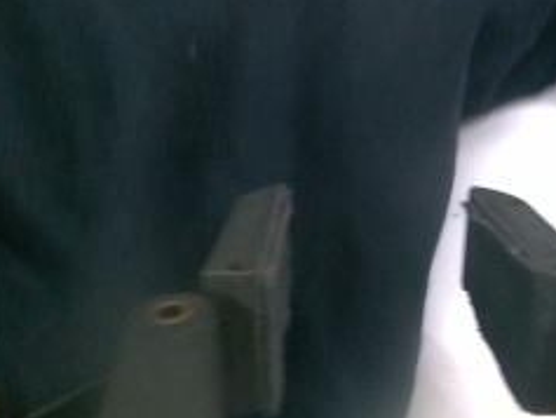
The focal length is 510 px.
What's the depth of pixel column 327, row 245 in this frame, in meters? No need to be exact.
around 0.13 meters

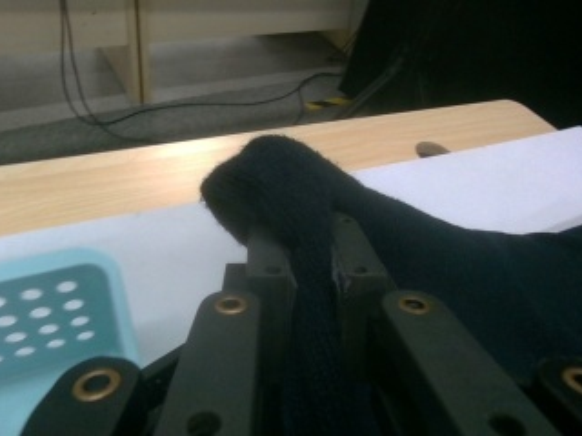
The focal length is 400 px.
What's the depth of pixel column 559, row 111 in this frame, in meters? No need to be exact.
around 1.18 meters

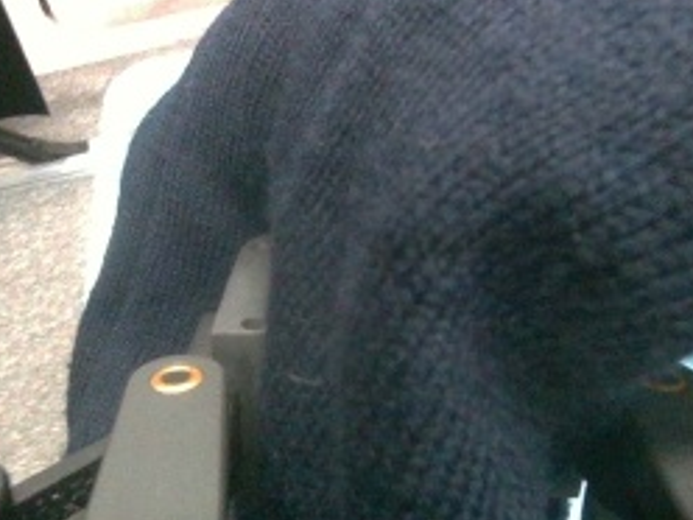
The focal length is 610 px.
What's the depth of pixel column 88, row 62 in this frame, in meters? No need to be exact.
around 1.43 meters

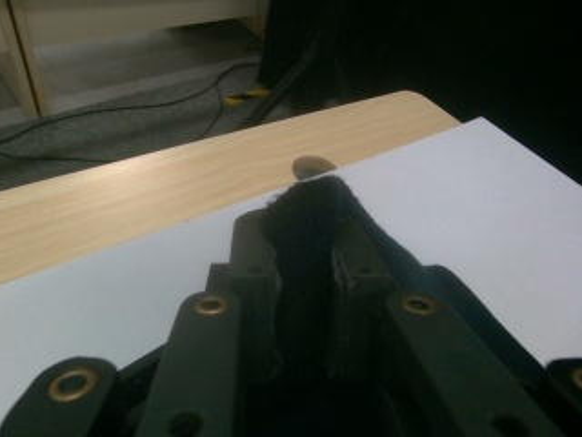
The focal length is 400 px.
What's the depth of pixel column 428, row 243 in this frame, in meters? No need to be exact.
around 0.34 meters

